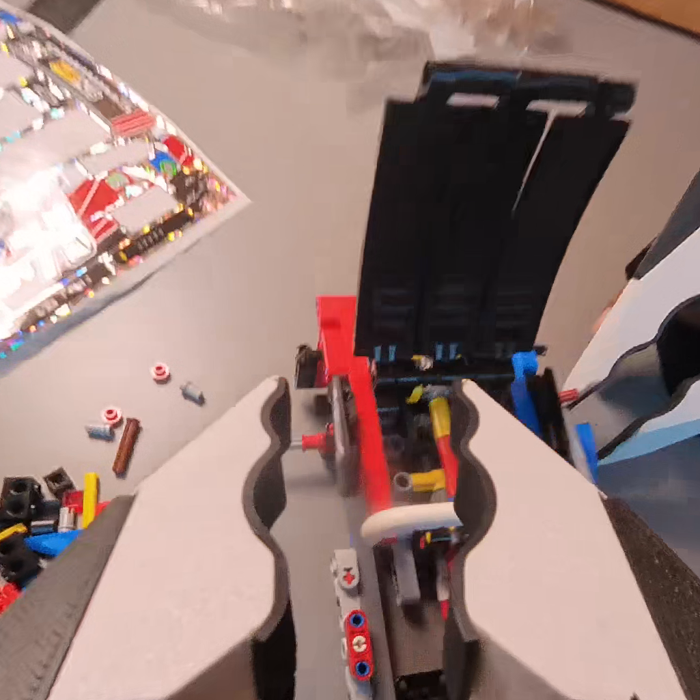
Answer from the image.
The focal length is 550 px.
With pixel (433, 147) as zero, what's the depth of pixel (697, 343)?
5.0in

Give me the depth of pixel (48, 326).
9.9in

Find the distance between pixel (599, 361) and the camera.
9.0in

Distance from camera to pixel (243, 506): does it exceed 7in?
no

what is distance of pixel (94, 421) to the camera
9.2in

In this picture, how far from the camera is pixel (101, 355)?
9.9in

